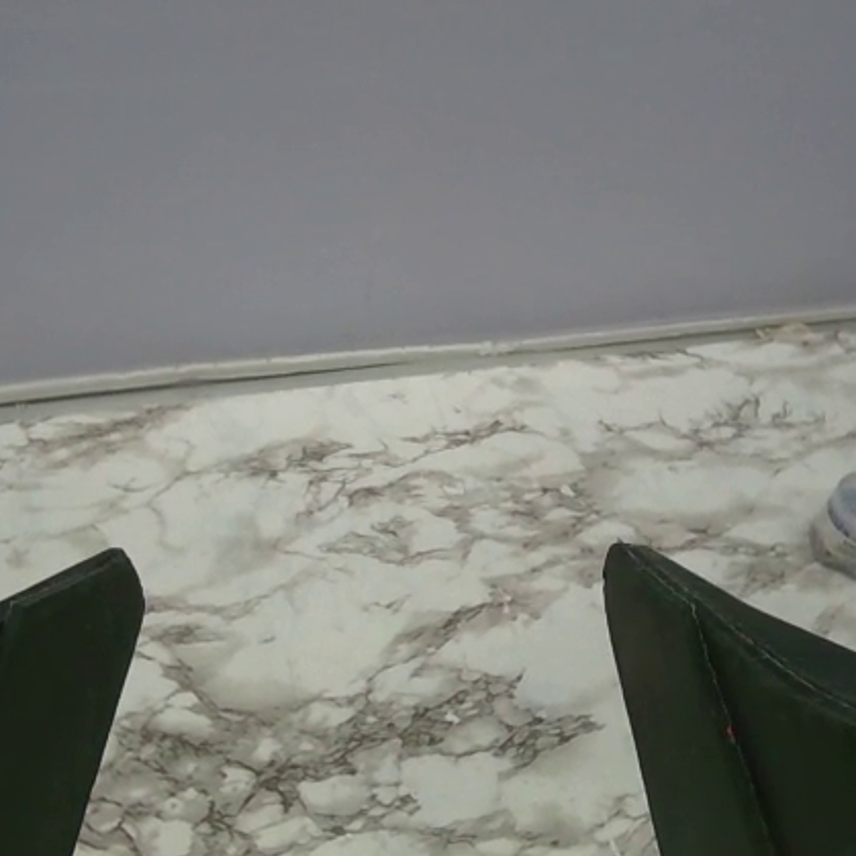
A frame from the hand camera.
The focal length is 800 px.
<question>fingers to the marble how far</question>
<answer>0.358 metres</answer>
